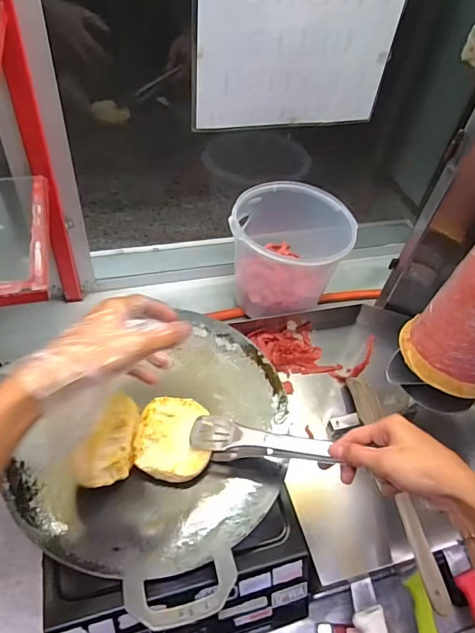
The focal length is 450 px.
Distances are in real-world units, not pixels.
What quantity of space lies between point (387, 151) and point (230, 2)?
0.63 meters

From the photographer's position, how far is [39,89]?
578 mm

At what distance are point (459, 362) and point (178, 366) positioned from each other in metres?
0.35

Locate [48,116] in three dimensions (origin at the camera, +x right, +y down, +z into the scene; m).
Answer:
(-0.259, -0.276, 0.614)

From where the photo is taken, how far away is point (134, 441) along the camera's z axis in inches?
19.95

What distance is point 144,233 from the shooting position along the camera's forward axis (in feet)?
8.52

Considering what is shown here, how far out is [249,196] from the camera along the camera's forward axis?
2.551ft

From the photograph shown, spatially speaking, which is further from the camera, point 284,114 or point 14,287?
point 284,114

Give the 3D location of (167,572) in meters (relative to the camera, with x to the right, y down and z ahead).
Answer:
(-0.069, 0.251, 0.437)

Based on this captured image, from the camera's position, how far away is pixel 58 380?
1.035 ft

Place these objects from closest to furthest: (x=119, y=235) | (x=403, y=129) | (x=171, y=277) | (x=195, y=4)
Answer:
(x=195, y=4), (x=171, y=277), (x=403, y=129), (x=119, y=235)

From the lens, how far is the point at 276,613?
1.645ft

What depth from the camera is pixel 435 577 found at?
500 millimetres

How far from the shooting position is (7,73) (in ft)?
1.79

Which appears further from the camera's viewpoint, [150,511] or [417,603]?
[150,511]

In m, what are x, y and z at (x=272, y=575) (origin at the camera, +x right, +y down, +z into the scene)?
(0.038, 0.281, 0.484)

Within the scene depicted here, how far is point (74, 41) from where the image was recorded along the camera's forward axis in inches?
32.79

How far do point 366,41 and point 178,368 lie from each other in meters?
0.54

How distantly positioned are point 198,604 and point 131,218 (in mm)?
2449

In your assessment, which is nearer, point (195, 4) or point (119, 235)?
point (195, 4)

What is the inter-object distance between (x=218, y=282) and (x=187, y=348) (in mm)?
272

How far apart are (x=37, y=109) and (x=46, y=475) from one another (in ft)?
1.52

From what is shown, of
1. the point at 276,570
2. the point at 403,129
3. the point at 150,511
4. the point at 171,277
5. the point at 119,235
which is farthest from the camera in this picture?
the point at 119,235
